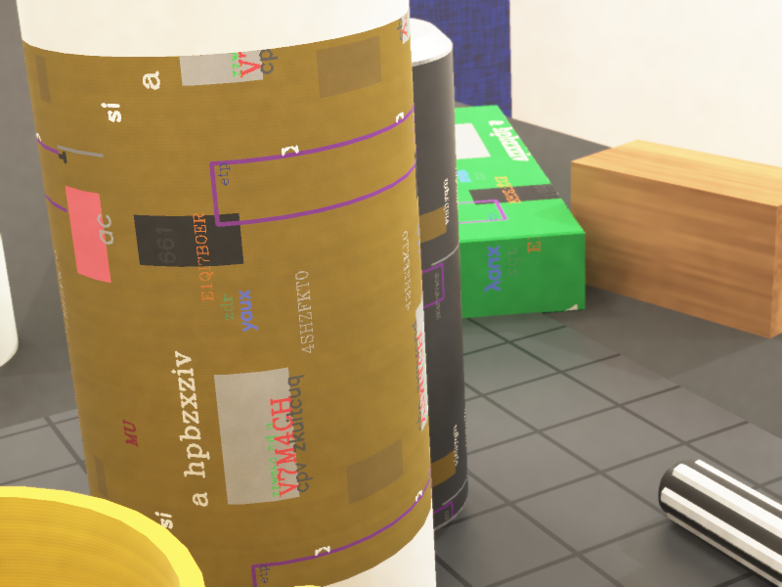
the spot at pixel x=438, y=355 or the block near x=684, y=231 in front: spot at pixel x=438, y=355
the spot at pixel x=330, y=146 z distance from camera (cm): 25
the spot at pixel x=425, y=333 depth from viewpoint (cm): 34
depth to the spot at pixel x=453, y=193 (cm): 34
the spot at pixel x=248, y=278 observed depth (cm): 25
depth reading for the spot at pixel x=64, y=336 (cm): 52
range to the spot at pixel x=96, y=542 (cm): 20
